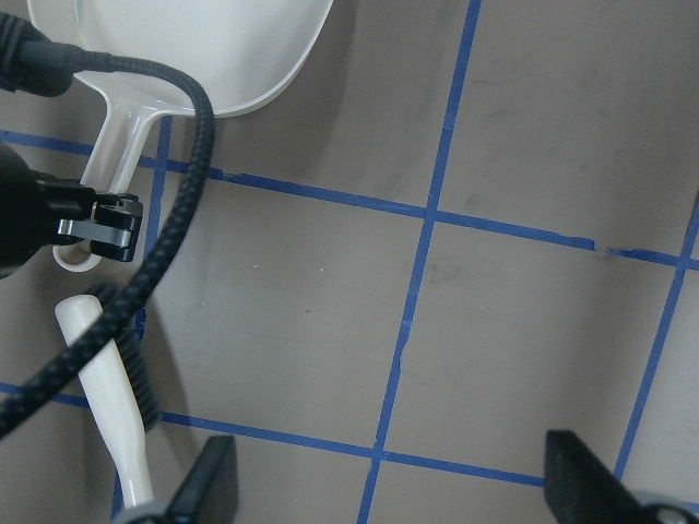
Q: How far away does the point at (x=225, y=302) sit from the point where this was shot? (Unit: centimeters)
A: 47 cm
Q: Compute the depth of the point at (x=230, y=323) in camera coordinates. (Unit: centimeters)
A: 47 cm
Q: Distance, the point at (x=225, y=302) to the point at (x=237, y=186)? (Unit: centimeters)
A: 11 cm
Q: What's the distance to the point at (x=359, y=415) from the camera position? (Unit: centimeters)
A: 49 cm
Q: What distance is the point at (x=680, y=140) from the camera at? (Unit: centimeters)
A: 44 cm
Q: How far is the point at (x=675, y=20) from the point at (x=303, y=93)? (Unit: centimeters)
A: 32 cm
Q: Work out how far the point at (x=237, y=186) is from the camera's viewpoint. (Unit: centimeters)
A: 45 cm
